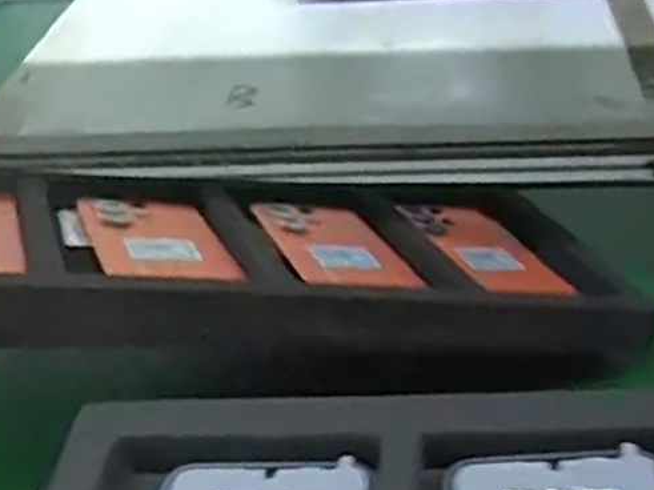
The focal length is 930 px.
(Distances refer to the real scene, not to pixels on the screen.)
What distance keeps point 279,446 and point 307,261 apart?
23.5 cm

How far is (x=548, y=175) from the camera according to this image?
0.781 metres

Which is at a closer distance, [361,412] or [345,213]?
[361,412]

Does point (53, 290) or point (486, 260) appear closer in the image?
point (53, 290)

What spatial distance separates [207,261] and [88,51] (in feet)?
2.049

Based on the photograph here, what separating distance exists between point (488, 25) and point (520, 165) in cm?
32.4

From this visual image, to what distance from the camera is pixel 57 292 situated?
1.533 ft

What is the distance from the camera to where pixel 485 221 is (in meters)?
0.681

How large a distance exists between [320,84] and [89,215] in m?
0.395

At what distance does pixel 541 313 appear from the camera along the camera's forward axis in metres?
0.534

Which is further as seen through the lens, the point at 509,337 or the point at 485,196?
the point at 485,196

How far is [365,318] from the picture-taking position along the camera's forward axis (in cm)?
51.8

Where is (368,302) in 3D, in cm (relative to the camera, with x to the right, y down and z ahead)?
(2.3, 3.2, 51.4)

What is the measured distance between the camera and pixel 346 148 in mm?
858

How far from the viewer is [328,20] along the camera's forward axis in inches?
44.26

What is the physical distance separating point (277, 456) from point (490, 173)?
1.576ft

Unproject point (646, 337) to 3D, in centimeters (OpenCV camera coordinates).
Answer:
(20.2, 5.8, 57.0)

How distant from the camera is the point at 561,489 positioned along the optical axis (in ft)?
1.051

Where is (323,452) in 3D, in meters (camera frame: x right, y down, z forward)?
(-0.001, 0.078, 0.346)

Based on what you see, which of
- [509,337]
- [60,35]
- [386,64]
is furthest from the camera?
[60,35]

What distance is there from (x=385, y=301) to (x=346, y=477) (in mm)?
187

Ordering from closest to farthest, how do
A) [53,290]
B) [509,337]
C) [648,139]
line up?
1. [53,290]
2. [509,337]
3. [648,139]

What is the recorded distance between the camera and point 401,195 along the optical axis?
2.382 feet
